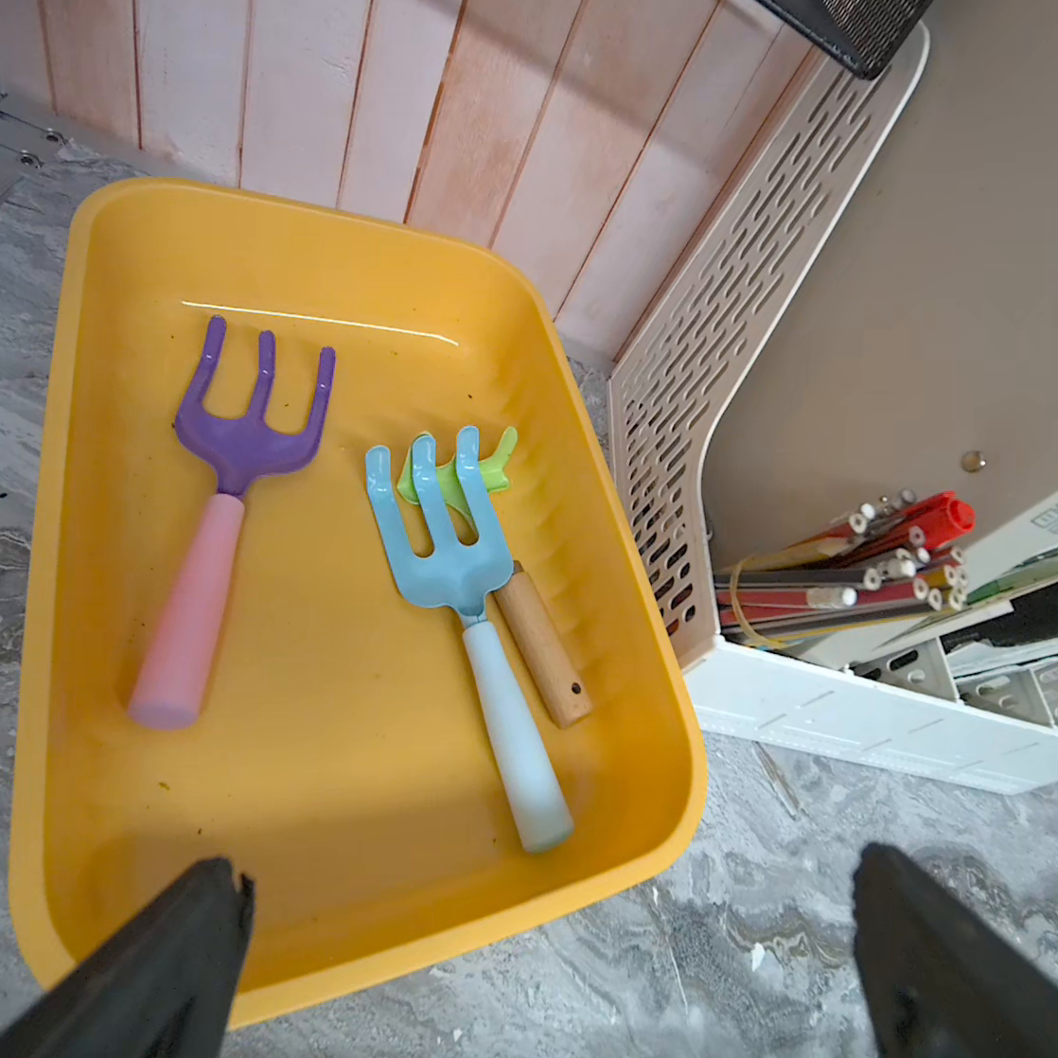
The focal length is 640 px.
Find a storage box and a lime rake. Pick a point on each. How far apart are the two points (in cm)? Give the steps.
Storage box: pixel (42, 625), depth ~ 20.0 cm
Lime rake: pixel (543, 639), depth ~ 33.0 cm
Offset in the image plane ~ 16.0 cm
Depth offset = 33.0 - 20.0 = 13.0 cm
Distance = sqrt(offset in the image plane**2 + depth offset**2) = sqrt(16.0**2 + 13.0**2) = 20.6 cm
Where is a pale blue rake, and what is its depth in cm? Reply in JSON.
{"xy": [469, 613], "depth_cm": 32.8}
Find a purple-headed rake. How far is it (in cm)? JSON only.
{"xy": [233, 485], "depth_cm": 31.2}
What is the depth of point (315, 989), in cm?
18.5
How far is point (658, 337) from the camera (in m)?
0.442
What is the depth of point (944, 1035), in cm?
7.4
